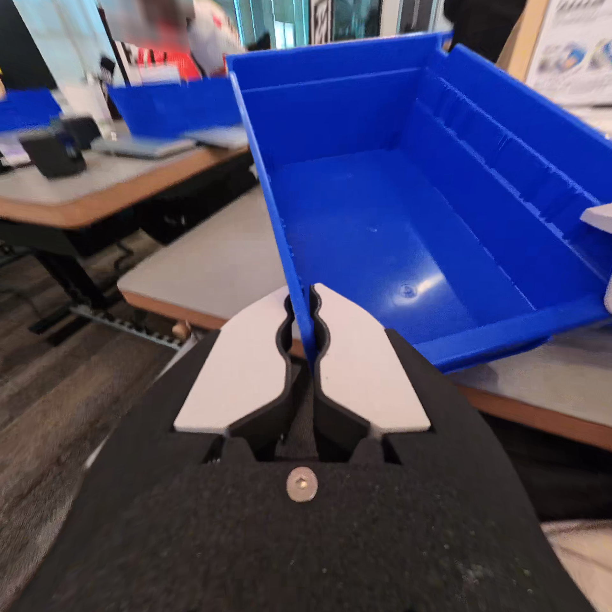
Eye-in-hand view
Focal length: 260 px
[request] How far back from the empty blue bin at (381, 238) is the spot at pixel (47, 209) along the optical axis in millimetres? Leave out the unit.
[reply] 82
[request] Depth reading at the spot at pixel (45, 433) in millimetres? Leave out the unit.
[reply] 956
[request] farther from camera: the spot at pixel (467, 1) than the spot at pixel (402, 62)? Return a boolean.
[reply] True
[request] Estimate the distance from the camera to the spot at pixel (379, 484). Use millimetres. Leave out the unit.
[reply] 49
